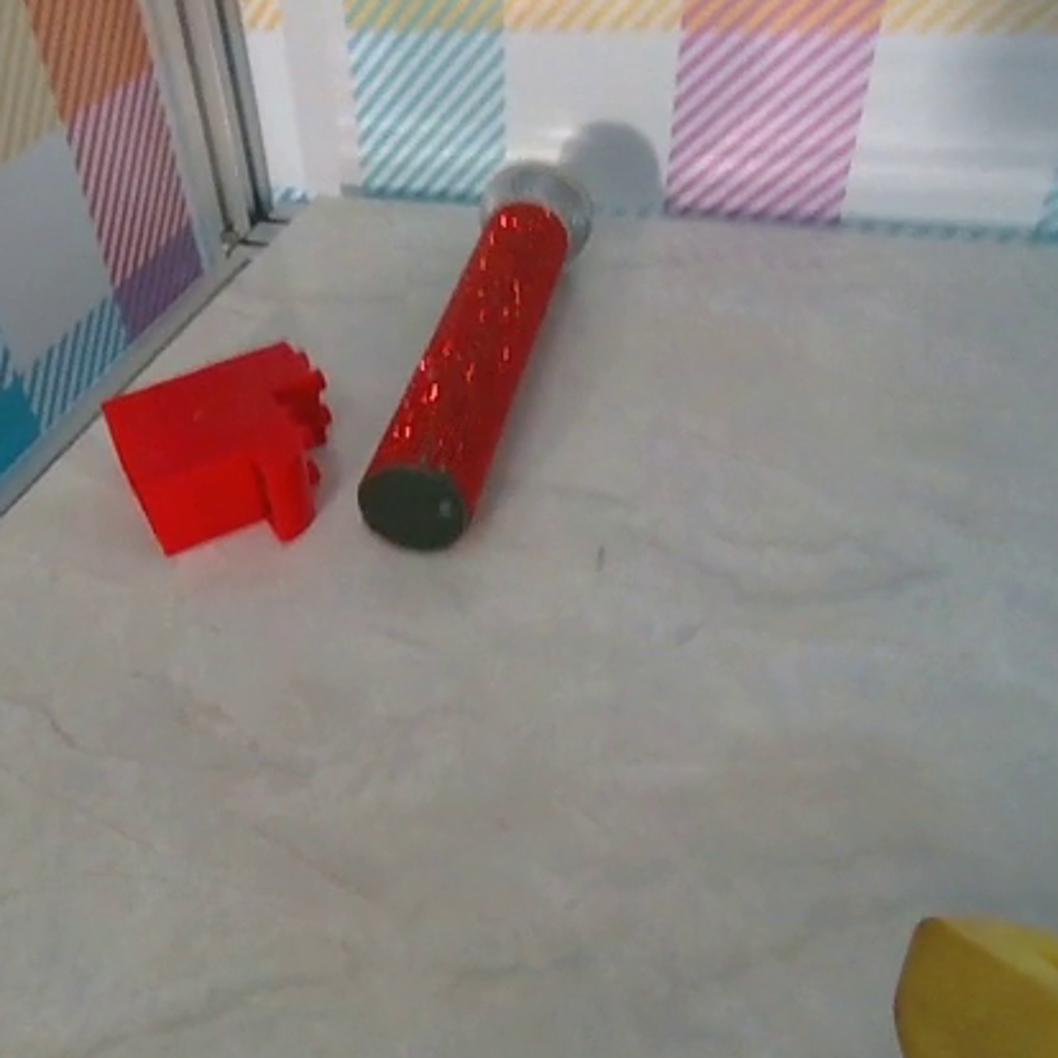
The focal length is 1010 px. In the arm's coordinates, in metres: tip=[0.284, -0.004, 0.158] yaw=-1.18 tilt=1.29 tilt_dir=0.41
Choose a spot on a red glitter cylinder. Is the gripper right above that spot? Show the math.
Red glitter cylinder: at (430, 466)
Going straight down, the gripper lands: below the image
Offset right in the image: about 0.009 m
Offset up in the image: about 0.221 m
Image right, in the arm's axes = (cos(yaw), sin(yaw)) = (cos(-1.18), sin(-1.18)) = (0.381, -0.925)
Image up, in the arm's axes = (-sin(yaw), cos(yaw)) = (0.925, 0.381)
Move = offset right * image right + offset up * image up = 0.009 * (0.381, -0.925) + 0.221 * (0.925, 0.381) = (0.208, 0.076) m
New position = tip + move = (0.284, -0.004) + (0.208, 0.076) = (0.492, 0.072) m
Distance to move = sqrt(0.208^2 + 0.076^2) = 0.221 m
Lined up (within 0.02 m)? 0.221 >= 0.02, so no
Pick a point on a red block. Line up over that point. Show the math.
Red block: at (213, 443)
Going straight down, the gripper lands: below the image
Offset right in the image: about -0.066 m
Offset up in the image: about 0.249 m
Image right, in the arm's axes = (cos(yaw), sin(yaw)) = (cos(-1.18), sin(-1.18)) = (0.381, -0.925)
Image up, in the arm's axes = (-sin(yaw), cos(yaw)) = (0.925, 0.381)
Move = offset right * image right + offset up * image up = -0.066 * (0.381, -0.925) + 0.249 * (0.925, 0.381) = (0.205, 0.156) m
New position = tip + move = (0.284, -0.004) + (0.205, 0.156) = (0.489, 0.152) m
Distance to move = sqrt(0.205^2 + 0.156^2) = 0.258 m
Lined up before the move (within 0.02 m)? 0.258 >= 0.02, so no
